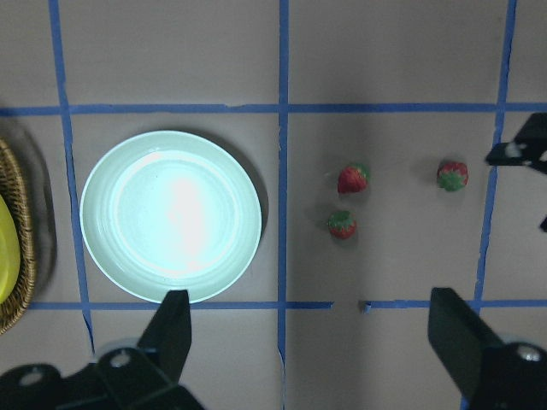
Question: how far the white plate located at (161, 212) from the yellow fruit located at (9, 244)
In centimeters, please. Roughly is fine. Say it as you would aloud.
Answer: Sixteen centimetres

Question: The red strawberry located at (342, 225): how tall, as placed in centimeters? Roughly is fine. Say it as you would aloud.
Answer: Three centimetres

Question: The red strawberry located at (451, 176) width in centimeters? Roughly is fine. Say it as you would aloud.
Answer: Three centimetres

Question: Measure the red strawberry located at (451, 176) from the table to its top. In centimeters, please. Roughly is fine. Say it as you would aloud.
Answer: Three centimetres

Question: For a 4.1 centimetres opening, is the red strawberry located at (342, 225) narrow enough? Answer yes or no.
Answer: Yes

